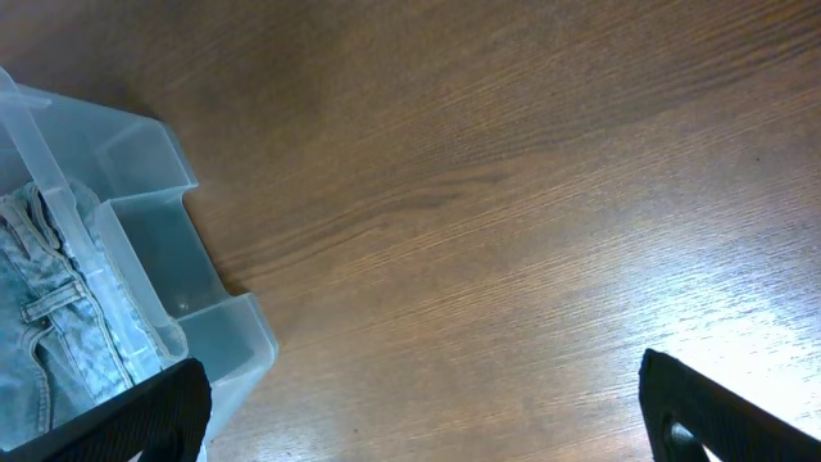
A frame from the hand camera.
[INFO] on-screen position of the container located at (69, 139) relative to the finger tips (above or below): above
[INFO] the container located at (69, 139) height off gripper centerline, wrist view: up 0.006 m
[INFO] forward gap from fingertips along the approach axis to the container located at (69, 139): 0.227 m
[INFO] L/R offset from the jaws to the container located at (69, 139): left 0.247 m
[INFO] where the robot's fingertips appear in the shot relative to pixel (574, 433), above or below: above
